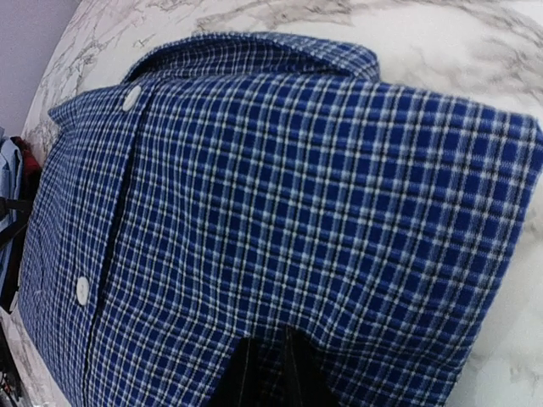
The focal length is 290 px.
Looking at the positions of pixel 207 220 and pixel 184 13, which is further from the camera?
pixel 184 13

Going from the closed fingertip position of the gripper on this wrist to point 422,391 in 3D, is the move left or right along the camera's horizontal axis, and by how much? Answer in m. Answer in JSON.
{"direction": "right", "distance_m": 0.048}

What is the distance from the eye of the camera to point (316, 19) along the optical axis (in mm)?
125

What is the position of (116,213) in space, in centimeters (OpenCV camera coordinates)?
(-7.4, 0.6, 13.3)

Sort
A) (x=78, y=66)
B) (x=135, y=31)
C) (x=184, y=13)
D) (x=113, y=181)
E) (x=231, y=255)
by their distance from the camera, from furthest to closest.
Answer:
1. (x=78, y=66)
2. (x=135, y=31)
3. (x=184, y=13)
4. (x=113, y=181)
5. (x=231, y=255)

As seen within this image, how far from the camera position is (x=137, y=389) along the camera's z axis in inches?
4.34

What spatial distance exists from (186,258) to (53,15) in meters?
0.707

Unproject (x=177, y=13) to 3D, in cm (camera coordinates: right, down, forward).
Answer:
(-6.9, -15.0, 19.4)

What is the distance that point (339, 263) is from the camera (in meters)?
0.085

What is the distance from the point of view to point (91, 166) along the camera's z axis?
14.2cm

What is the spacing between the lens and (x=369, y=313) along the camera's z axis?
0.078 metres

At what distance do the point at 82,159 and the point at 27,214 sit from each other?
0.160 metres

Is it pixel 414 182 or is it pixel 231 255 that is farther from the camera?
pixel 231 255

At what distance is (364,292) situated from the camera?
0.260ft

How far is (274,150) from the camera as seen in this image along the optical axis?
0.311ft

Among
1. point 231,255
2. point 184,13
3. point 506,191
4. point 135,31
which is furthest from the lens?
point 135,31

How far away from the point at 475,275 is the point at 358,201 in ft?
0.134

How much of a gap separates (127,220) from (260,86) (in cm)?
8.9

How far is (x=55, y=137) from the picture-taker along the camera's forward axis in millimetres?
287

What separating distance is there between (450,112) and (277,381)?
102 millimetres

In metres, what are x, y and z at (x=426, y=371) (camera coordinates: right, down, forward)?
(0.050, 0.052, 0.070)

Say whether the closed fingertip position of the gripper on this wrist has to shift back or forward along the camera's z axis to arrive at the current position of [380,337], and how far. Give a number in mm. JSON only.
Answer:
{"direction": "back", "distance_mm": 17}

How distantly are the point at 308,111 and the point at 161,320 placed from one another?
0.105m

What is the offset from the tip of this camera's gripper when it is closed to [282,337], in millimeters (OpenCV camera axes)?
(5, -6, -1)

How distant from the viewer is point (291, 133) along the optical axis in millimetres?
92

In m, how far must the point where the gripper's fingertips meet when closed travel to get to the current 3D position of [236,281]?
0.027
